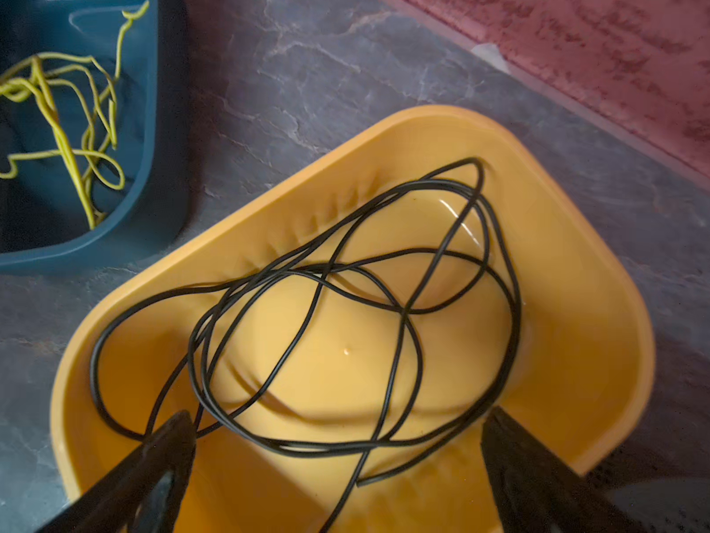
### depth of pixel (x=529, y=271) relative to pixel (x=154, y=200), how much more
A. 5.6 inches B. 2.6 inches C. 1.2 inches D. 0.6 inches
C

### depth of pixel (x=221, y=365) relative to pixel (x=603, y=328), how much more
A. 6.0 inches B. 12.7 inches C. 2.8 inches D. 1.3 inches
D

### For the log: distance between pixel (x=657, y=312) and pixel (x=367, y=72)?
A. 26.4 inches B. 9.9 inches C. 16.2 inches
B

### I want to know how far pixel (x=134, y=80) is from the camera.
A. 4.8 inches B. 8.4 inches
B

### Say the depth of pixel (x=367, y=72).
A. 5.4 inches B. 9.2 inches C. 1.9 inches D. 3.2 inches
B

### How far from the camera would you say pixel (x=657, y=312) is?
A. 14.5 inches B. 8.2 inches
B

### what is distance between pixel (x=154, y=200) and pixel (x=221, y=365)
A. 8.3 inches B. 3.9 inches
B

